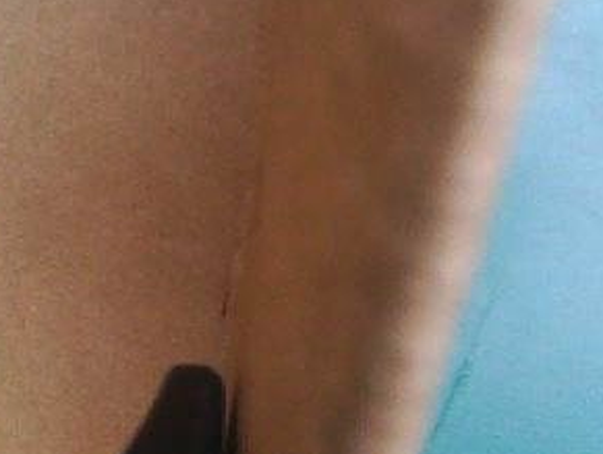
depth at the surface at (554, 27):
164 millimetres
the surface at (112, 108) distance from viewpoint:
164 millimetres
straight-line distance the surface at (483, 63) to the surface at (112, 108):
59 millimetres
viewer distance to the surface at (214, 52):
161 millimetres
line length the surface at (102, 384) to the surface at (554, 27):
96 millimetres
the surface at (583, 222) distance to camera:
175 millimetres
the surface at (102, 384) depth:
178 millimetres
